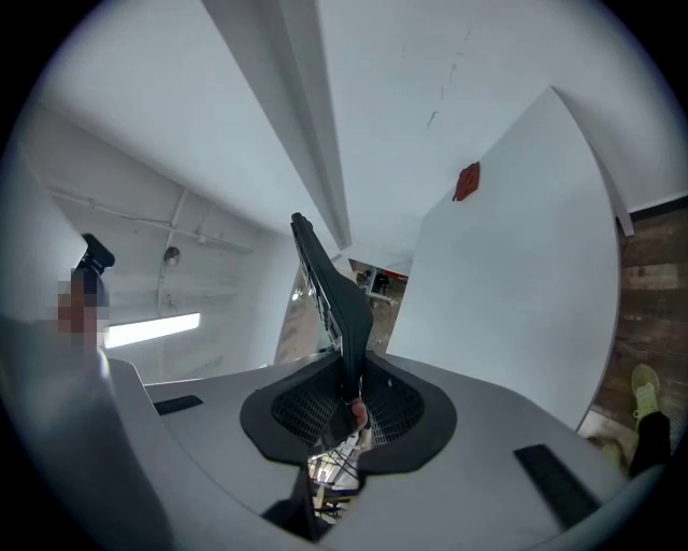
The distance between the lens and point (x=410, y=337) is 66.1 cm.
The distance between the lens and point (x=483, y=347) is 25.9 cm.
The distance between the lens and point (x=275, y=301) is 272.7 cm.
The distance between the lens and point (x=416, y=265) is 84.9 cm.
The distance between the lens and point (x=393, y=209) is 89.0 cm.
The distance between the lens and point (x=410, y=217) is 93.7 cm.
